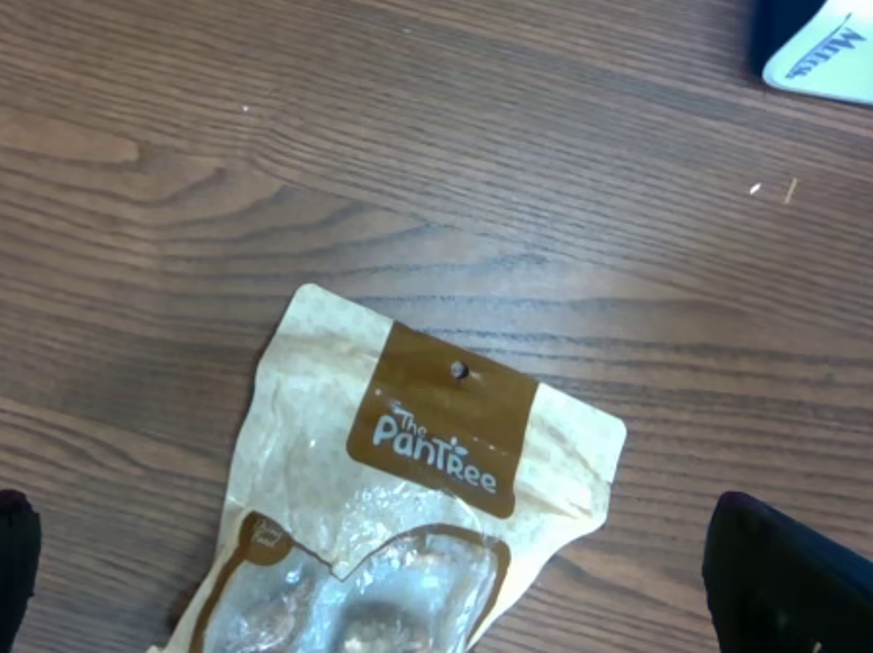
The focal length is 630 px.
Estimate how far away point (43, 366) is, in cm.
27.6
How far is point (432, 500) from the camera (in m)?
0.262
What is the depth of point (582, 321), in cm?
28.5
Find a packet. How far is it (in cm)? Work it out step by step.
Pixel: (424, 467)
Endpoints: (232, 468), (530, 582)
Size in pixels = sqrt((530 - 232)^2 + (582 - 468)^2) = 319 px
True size: about 13.7 cm
Depth = focal length * true size / size in pixels = 630 * 13.7 / 319 = 27.1 cm
